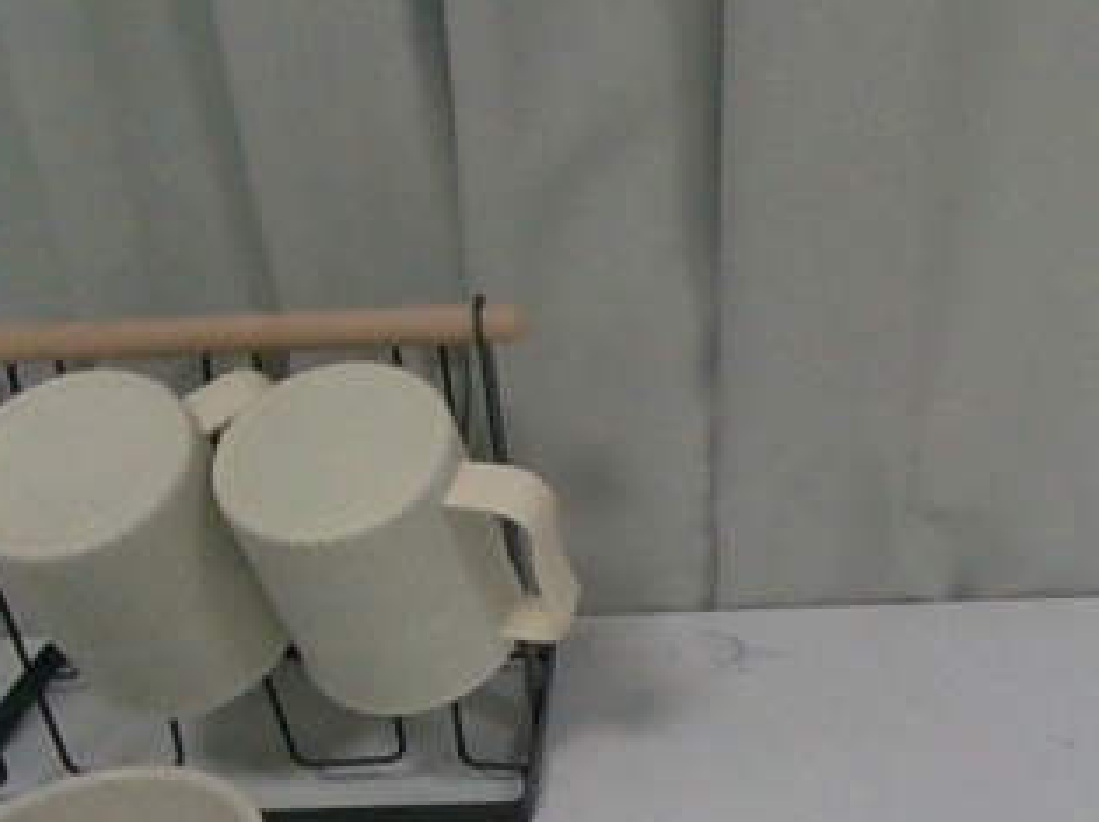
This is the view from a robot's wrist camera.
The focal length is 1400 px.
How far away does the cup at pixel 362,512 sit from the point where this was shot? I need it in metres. 0.411 metres
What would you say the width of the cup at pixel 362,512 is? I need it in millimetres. 84 millimetres
